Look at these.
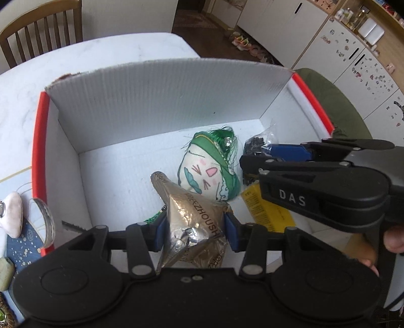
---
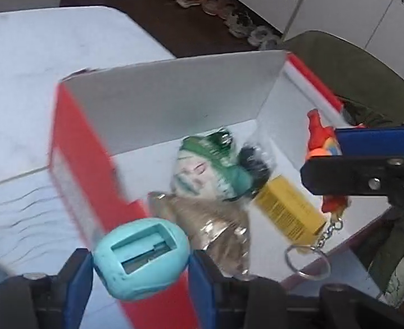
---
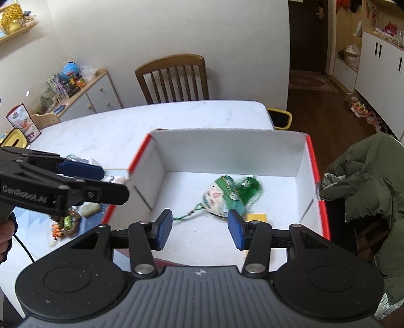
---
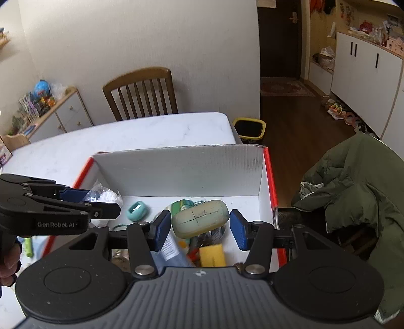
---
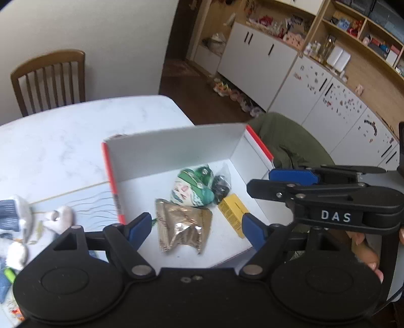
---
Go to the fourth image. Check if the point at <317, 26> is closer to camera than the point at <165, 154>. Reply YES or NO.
NO

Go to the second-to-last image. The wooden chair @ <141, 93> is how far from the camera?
That's 1100mm.

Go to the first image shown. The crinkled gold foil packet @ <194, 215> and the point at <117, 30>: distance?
Estimated: 1161mm.

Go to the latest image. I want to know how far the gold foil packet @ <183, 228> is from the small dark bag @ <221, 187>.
They're about 116mm apart.

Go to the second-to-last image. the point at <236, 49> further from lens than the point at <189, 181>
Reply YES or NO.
YES

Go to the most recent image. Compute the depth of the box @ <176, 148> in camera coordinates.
That's 339mm.

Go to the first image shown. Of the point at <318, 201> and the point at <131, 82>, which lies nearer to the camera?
The point at <318, 201>, by the look of it.

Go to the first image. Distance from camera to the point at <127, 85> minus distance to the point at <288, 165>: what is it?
25mm farther.

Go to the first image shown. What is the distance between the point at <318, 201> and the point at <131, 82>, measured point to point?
164mm

